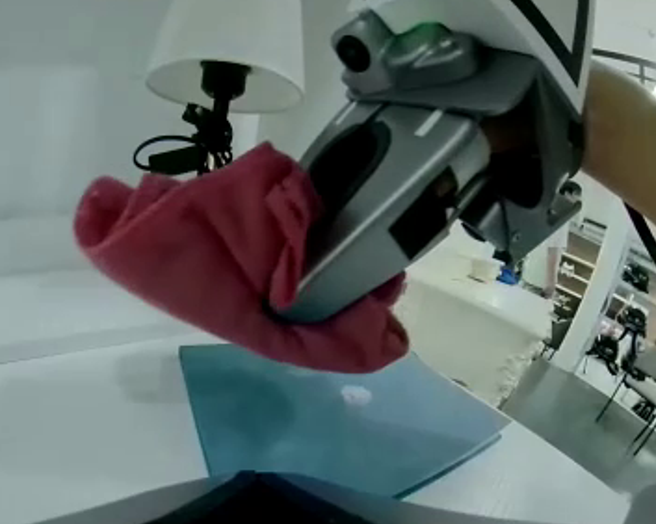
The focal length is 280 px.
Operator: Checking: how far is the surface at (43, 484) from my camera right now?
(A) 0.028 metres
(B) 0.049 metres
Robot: B
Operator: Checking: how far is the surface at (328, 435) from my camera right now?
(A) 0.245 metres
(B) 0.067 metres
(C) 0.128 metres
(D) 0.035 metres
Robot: C
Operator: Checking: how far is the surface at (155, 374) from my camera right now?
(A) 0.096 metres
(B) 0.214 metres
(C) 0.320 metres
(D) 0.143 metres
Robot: D
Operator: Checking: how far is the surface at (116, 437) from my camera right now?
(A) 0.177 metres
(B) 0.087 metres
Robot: B
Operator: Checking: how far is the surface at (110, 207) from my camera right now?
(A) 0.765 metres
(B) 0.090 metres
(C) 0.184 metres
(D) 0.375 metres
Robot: B
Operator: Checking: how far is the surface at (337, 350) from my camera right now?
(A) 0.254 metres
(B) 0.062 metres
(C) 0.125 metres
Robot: C
